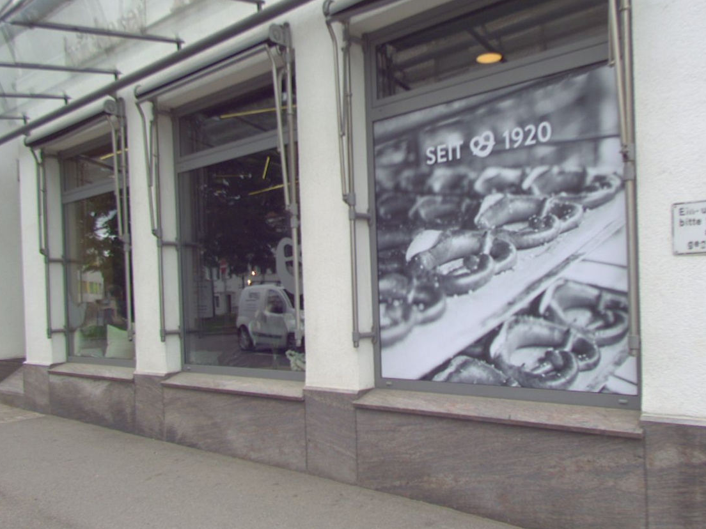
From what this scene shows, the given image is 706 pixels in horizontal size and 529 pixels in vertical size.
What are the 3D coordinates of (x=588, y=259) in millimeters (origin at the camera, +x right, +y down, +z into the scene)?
(1277, -24, 3431)

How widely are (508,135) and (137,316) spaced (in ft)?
13.1

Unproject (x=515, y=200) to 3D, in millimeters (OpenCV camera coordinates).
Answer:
(939, -357, 3684)

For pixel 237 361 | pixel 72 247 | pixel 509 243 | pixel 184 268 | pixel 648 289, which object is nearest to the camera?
pixel 648 289

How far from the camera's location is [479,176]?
3837 mm

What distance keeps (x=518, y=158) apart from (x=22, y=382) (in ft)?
24.1

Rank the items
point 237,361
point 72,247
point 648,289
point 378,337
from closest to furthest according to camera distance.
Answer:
point 648,289 < point 378,337 < point 237,361 < point 72,247

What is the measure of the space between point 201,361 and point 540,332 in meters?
3.39

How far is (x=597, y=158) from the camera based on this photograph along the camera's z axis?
339cm

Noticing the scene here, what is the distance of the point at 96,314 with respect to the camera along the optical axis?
712cm

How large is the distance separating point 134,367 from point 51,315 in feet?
6.57

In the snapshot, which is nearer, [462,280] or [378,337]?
[462,280]

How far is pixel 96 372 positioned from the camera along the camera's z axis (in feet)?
22.2

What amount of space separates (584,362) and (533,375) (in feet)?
1.02

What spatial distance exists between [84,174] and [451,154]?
17.8 feet

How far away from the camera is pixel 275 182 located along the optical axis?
175 inches

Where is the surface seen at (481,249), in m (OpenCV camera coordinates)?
(0.78, -0.09, 3.85)

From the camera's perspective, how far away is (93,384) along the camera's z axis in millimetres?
6557

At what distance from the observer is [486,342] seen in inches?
150

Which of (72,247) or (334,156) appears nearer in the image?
(334,156)

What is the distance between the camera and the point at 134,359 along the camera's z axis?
242 inches

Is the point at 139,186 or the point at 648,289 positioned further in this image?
the point at 139,186

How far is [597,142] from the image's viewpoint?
11.1 feet
